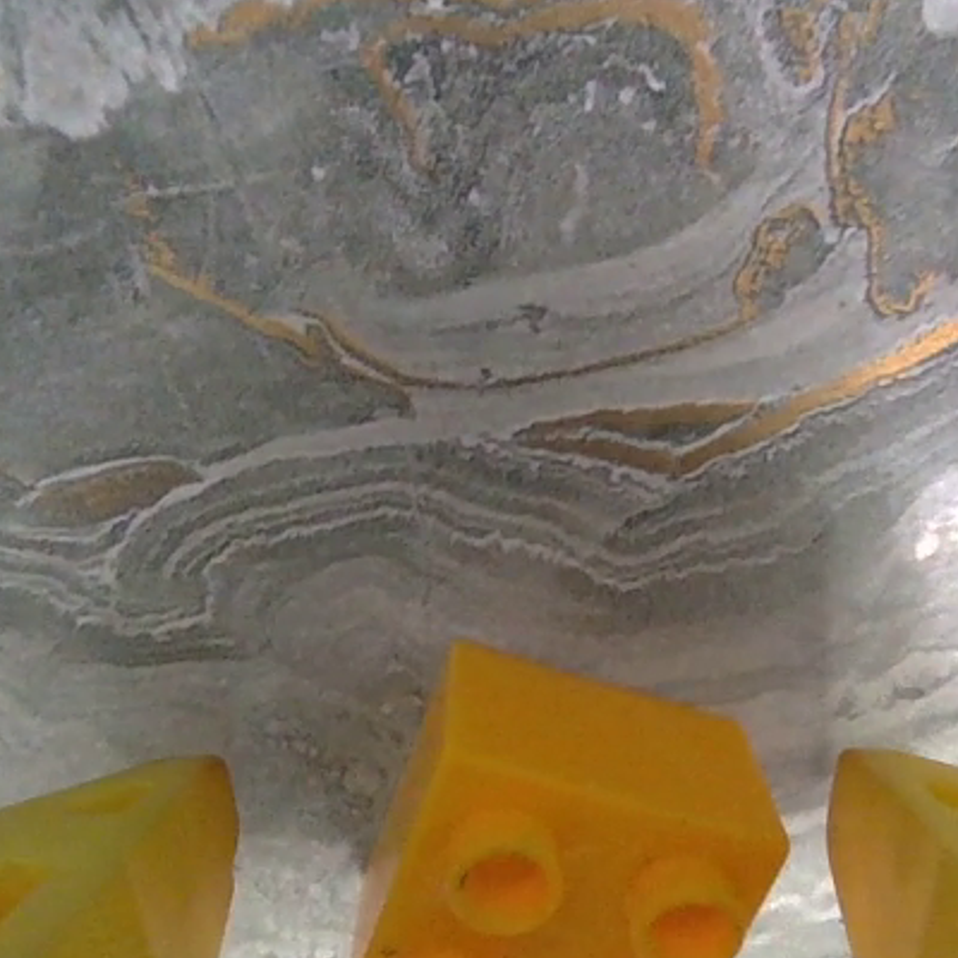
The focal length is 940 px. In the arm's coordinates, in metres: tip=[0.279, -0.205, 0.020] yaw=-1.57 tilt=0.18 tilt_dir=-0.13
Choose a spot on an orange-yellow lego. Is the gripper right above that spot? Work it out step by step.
Orange-yellow lego: at (564, 849)
Spot straight below the gripper: (527, 807)
Gap right in the picture ≈ 0.002 m
Gap up in the picture ≈ 0.006 m (as if seen from straight overhead; perspective puts the point's pixel below the landing spot)
Picture right, in the arm's axes = (cos(yaw), sin(yaw)) = (cos(-1.57), sin(-1.57)) = (0.001, -1.000)
Picture up, in the arm's axes = (-sin(yaw), cos(yaw)) = (1.000, 0.001)
Move = gap right × picture right + gap up × picture up = 0.002 × (0.001, -1.000) + 0.006 × (1.000, 0.001) = (0.006, -0.002) m
New position = tip + move = (0.279, -0.205) + (0.006, -0.002) = (0.285, -0.207) m
Length of the move = √(0.006² + (-0.002)²) = 0.006 m
Lined up (within 0.02 m)? 0.006 < 0.02, so yes
